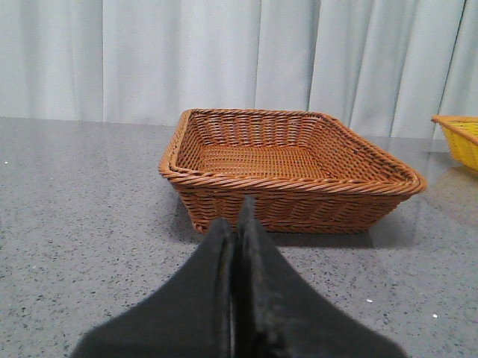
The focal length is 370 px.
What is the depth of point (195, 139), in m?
0.548
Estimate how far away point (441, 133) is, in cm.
81.6
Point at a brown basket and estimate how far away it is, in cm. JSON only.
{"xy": [326, 186], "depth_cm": 30.4}
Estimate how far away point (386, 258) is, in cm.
32.6
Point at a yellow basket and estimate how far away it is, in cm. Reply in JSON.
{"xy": [460, 130], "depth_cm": 55.7}
